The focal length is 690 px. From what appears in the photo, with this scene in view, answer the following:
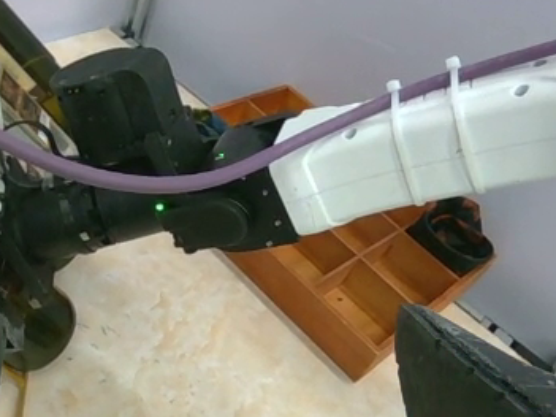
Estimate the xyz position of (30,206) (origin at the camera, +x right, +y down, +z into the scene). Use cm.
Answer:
(-15.9, -0.1, 42.6)

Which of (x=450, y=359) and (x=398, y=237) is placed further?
(x=398, y=237)

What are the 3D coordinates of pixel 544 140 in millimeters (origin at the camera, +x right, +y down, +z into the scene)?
(123, -32, 338)

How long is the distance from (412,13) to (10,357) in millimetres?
566

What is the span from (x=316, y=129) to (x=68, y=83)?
144mm

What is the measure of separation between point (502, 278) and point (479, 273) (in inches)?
3.17

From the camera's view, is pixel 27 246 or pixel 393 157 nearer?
pixel 393 157

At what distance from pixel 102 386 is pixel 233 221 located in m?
0.25

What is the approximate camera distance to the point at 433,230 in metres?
0.79

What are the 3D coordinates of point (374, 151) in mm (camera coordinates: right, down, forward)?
(48, -29, 362)

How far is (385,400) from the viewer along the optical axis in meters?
0.66

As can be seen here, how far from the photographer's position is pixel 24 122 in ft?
1.93

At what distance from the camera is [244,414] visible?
1.933ft

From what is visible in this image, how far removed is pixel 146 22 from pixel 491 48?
0.51m

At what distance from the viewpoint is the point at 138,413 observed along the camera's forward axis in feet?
1.80

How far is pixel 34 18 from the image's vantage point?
2.847 ft

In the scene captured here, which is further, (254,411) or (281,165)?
(254,411)

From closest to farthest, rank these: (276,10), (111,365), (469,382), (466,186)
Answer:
(469,382), (466,186), (111,365), (276,10)

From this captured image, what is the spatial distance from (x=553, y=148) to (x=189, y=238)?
0.660 feet

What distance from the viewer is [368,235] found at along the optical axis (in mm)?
804

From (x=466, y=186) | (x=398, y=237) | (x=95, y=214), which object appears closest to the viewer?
(x=466, y=186)

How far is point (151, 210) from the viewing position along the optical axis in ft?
1.37

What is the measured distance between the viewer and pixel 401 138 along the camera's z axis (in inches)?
14.01
